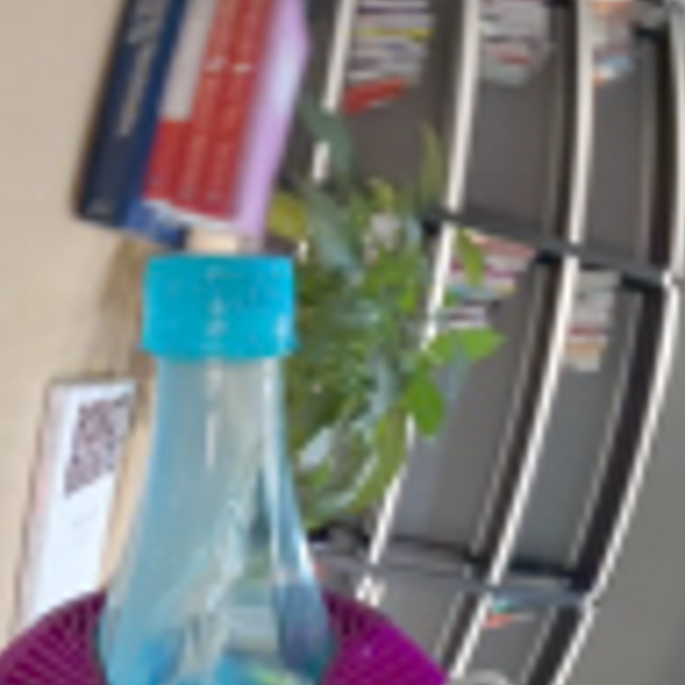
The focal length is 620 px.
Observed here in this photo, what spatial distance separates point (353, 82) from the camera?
197.6 centimetres

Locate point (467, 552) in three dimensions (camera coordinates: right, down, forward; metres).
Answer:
(0.483, 0.757, 2.171)

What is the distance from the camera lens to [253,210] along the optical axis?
489 millimetres

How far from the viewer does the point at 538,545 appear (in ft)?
7.221

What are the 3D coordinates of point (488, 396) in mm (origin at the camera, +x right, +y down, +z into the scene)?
(523, 185, 2163)

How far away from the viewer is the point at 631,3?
1.912 metres

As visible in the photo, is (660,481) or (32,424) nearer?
(32,424)

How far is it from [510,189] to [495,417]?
0.803m

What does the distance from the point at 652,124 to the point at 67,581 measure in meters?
2.482

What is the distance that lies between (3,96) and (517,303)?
79.93 inches

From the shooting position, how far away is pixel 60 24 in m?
0.325

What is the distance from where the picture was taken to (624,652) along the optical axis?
2257 mm

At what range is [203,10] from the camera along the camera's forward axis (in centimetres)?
42.0

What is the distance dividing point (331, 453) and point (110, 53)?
39.3 centimetres

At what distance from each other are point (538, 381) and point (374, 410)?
1531 millimetres

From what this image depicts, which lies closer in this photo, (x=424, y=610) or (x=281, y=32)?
(x=281, y=32)

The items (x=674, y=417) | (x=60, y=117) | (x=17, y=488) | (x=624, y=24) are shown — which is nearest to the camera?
(x=60, y=117)

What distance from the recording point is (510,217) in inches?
84.66

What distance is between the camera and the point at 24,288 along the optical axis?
0.366 meters

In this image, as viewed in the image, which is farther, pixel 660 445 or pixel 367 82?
pixel 660 445

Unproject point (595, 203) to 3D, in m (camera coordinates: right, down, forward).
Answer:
(0.965, -0.502, 2.151)

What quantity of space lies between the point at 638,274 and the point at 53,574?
1.984m

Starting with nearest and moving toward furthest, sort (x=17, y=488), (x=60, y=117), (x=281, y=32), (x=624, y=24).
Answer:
(x=60, y=117) → (x=17, y=488) → (x=281, y=32) → (x=624, y=24)
